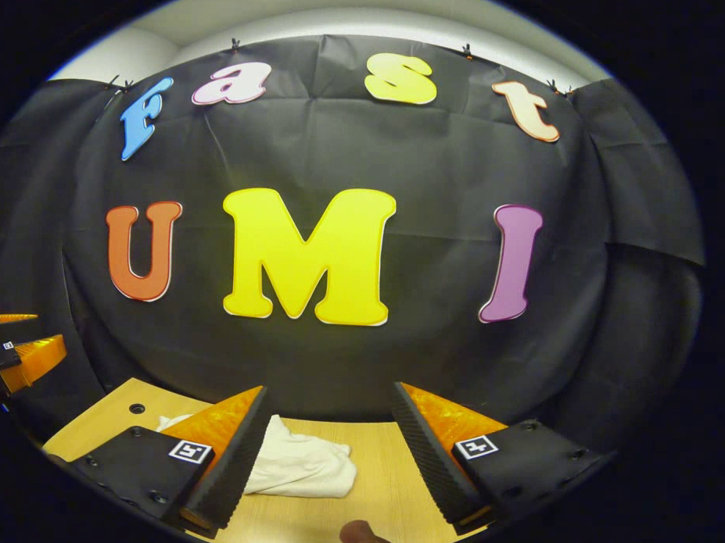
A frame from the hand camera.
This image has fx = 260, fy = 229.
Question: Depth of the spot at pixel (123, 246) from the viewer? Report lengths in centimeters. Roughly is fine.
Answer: 44 cm

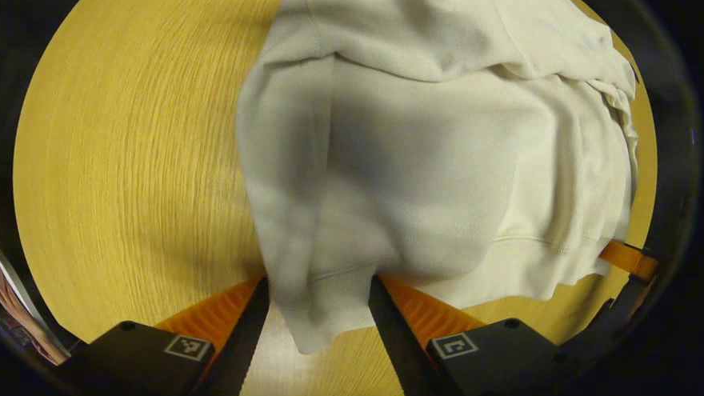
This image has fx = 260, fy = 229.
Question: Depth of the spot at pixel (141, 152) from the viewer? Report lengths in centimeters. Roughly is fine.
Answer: 12 cm

